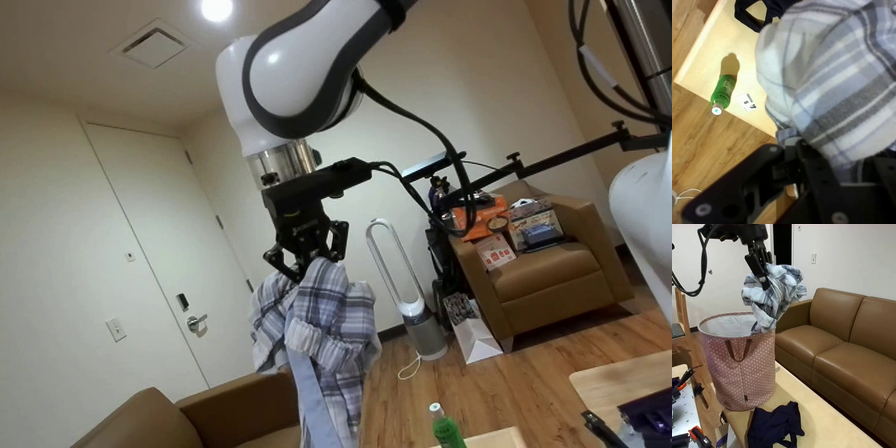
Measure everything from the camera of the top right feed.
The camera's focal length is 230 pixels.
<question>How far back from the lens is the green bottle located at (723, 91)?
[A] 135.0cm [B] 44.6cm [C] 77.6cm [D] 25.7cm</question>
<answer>C</answer>
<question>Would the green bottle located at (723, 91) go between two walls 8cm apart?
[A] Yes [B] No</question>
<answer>A</answer>
